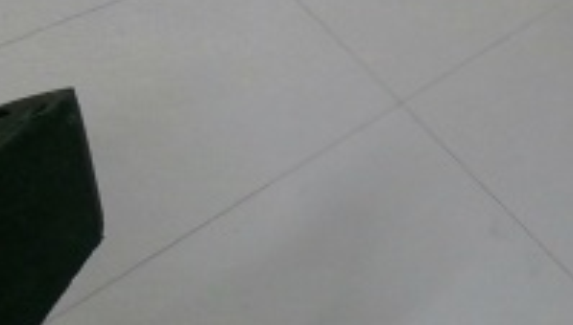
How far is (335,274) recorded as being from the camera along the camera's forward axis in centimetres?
18.7

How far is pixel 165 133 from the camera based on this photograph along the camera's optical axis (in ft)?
0.680

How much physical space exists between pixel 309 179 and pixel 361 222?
2.2cm

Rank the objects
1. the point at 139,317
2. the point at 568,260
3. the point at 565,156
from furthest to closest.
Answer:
the point at 565,156
the point at 568,260
the point at 139,317

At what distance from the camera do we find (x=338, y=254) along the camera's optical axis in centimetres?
19.1

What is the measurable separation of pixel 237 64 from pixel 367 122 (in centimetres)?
5.1

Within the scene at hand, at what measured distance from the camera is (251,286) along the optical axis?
18.3cm

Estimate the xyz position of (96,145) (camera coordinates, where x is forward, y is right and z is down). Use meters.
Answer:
(0.202, -0.058, -0.005)

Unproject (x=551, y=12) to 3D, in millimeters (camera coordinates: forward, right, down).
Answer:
(263, 116, -66)

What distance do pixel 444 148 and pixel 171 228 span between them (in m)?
0.097

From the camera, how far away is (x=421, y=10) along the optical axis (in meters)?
0.254

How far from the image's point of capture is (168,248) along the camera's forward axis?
18.6 centimetres

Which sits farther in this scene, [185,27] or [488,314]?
[185,27]

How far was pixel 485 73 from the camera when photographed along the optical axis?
239mm

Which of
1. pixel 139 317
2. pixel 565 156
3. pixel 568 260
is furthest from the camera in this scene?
pixel 565 156

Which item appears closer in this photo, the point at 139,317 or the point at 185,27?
the point at 139,317

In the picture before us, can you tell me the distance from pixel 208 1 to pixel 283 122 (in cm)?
6.1

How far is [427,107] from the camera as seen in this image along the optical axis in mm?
226

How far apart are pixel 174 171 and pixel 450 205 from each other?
9.0cm

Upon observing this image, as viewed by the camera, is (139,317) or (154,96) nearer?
(139,317)

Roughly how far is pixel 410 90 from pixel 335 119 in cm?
3.3

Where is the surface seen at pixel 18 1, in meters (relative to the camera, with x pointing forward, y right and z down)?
(0.230, -0.092, -0.056)

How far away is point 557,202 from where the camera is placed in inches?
8.27
